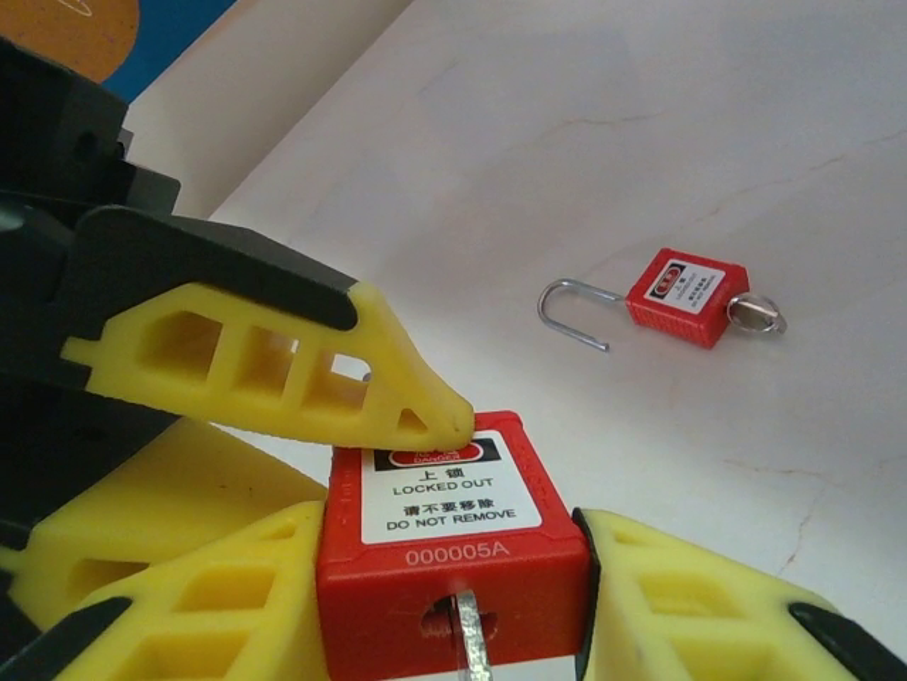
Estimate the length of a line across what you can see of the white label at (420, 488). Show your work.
True span ≈ 2.6 cm
Opposite edges: (362, 495), (521, 477)
Span in pixels = √((521 − 362)² + (495 − 477)²) = 160 px
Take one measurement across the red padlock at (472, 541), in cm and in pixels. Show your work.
True span ≈ 3.7 cm
Opposite edges: (317, 563), (576, 527)
Span in pixels = √((576 − 317)² + (563 − 527)²) = 261 px
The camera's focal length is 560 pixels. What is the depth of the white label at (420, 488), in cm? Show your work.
Distance = focal length × true span / span in pixels = 560 × 2.6 / 160 = 9.1 cm
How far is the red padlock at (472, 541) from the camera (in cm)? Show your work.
Distance = focal length × true span / span in pixels = 560 × 3.7 / 261 = 7.9 cm
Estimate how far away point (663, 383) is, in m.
0.272
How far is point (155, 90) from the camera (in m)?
0.631
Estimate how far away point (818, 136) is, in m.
0.309
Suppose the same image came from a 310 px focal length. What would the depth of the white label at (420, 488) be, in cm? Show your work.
Distance = focal length × true span / span in pixels = 310 × 2.6 / 160 = 5.0 cm
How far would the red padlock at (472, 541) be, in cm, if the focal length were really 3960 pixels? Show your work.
Distance = focal length × true span / span in pixels = 3960 × 3.7 / 261 = 56.1 cm
